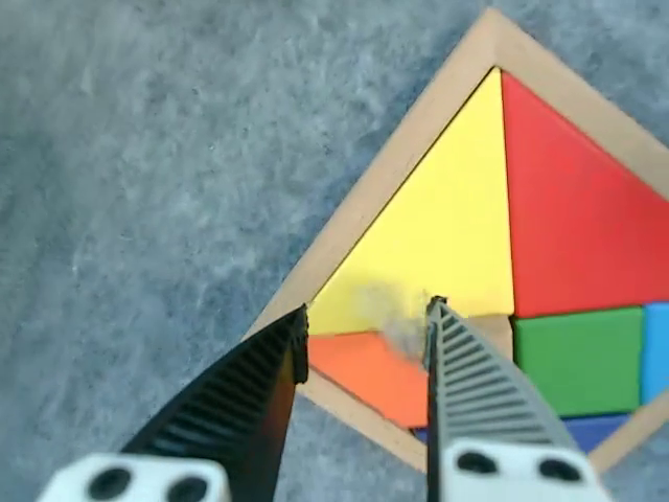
> I want to know how far the red triangle at <575, 209> is from the camera.
128 millimeters
> What's the distance from my viewpoint to the spot at <118, 268>?
155 millimeters
> The spot at <500, 411> closer than the yellow triangle at <439, 230>?
Yep
> Compute the depth of the green square at <577, 358> in camera coordinates.
140 millimeters
> Distance of the spot at <464, 111> from the lens?
123 millimeters
